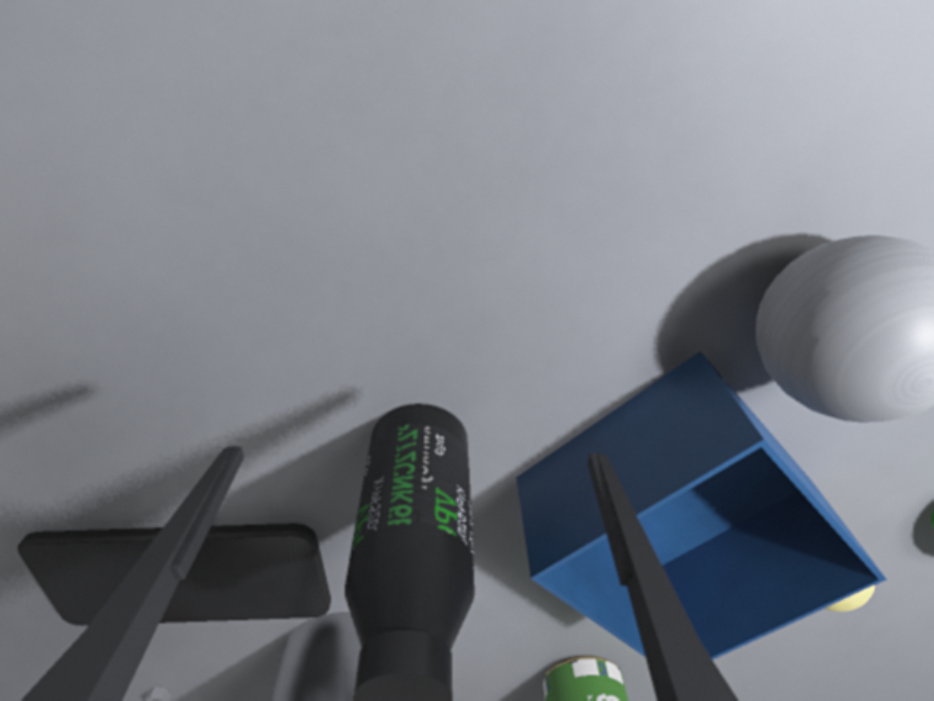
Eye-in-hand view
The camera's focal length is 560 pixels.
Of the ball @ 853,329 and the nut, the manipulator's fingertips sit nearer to the ball.
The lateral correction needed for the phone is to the left.
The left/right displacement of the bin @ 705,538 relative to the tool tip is 14.4 centimetres to the right.
